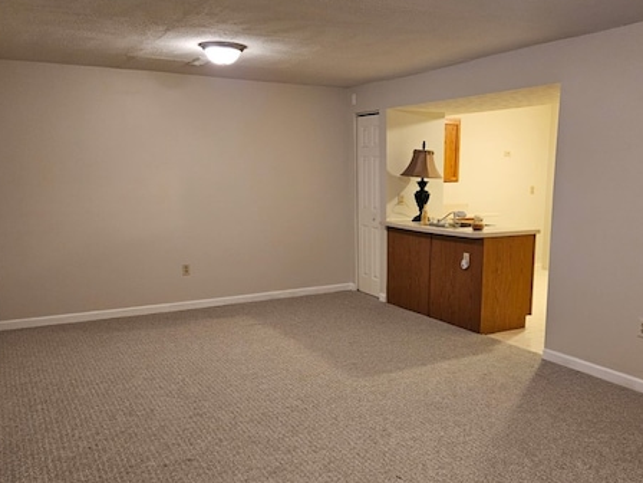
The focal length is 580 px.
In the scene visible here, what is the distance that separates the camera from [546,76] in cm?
391

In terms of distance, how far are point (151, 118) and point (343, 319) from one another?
99.6 inches

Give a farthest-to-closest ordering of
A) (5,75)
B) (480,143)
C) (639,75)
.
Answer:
1. (480,143)
2. (5,75)
3. (639,75)

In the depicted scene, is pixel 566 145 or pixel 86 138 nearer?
pixel 566 145

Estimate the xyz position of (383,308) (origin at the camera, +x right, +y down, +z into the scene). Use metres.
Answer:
(0.62, 0.66, 5.68)

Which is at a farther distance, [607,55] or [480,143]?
[480,143]

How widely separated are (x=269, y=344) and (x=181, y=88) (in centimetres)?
260

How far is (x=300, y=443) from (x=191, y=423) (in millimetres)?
661

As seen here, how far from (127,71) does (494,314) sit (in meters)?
3.83

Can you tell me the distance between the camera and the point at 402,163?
587 centimetres

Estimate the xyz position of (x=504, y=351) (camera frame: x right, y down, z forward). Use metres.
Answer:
(1.38, 0.83, 4.24)

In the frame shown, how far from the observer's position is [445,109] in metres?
5.49

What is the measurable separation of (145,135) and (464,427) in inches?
156

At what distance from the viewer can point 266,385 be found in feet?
12.0

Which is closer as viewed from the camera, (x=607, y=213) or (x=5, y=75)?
(x=607, y=213)

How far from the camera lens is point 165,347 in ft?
14.9

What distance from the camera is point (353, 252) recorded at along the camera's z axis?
653cm

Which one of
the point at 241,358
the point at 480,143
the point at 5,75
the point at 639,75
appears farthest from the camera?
the point at 480,143

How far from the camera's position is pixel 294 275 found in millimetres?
6299

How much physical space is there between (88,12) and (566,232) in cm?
320

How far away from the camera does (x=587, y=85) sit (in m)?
3.65

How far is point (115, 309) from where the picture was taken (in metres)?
5.53

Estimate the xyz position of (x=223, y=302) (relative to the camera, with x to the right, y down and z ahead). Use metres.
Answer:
(-0.99, 0.63, 5.97)
